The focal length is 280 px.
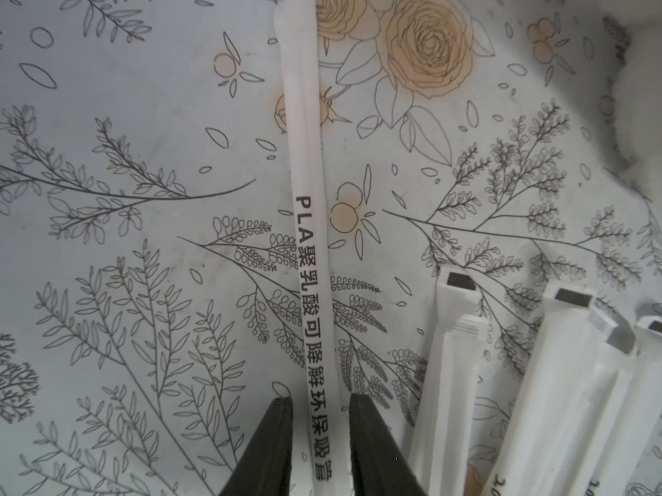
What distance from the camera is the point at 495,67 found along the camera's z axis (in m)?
0.115

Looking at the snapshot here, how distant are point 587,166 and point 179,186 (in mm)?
162

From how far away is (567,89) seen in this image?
0.121 meters

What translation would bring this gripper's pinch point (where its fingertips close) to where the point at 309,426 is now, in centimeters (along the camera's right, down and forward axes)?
(-0.3, 0.8, 0.3)

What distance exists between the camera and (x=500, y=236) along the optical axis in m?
0.115

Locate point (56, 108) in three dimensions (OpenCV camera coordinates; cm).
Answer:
(-8.7, -4.1, 8.4)

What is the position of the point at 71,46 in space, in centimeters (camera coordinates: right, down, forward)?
(-8.3, -6.0, 8.5)

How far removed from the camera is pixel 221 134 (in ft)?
0.308

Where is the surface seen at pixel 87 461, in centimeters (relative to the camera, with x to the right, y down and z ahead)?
(-7.8, 6.4, 8.4)

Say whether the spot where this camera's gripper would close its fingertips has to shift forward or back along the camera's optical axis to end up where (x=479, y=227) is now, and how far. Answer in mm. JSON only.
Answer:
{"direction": "forward", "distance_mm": 18}

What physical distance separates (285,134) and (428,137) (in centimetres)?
5.4

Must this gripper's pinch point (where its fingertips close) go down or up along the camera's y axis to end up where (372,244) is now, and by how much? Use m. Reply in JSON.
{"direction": "up", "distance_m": 0.052}

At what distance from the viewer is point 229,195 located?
0.309ft

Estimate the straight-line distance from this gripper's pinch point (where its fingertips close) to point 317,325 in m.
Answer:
0.026

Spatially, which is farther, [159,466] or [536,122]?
[536,122]

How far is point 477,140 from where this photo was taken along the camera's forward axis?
0.371 ft

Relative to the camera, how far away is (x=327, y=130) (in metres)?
0.101

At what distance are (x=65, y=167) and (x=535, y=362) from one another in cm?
17.5

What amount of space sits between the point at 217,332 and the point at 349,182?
0.068 metres

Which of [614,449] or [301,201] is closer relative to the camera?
[301,201]

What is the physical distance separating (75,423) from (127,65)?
4.29 inches

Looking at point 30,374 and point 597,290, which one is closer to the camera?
point 30,374

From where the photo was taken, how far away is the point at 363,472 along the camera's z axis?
2.77 inches

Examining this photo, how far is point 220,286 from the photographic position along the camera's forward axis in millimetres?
93

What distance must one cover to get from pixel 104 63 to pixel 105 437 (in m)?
0.113
